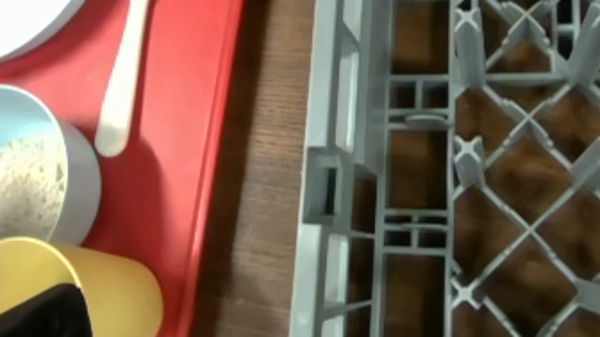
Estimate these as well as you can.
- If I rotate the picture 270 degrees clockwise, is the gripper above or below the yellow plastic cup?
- Above.
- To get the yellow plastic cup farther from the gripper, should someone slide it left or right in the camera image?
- Left.
